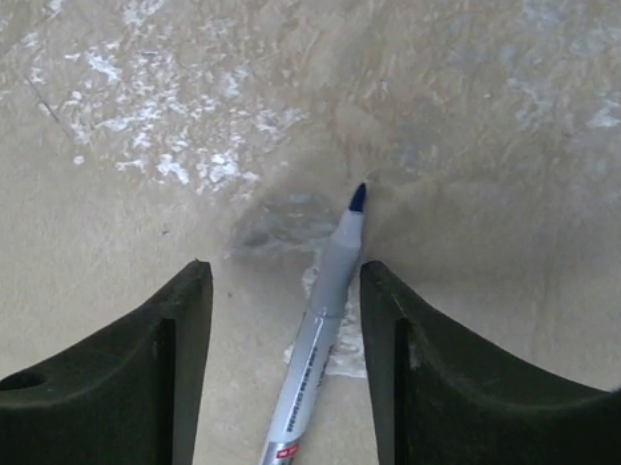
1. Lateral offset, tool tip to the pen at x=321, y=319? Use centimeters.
That's 1.0 centimeters right.
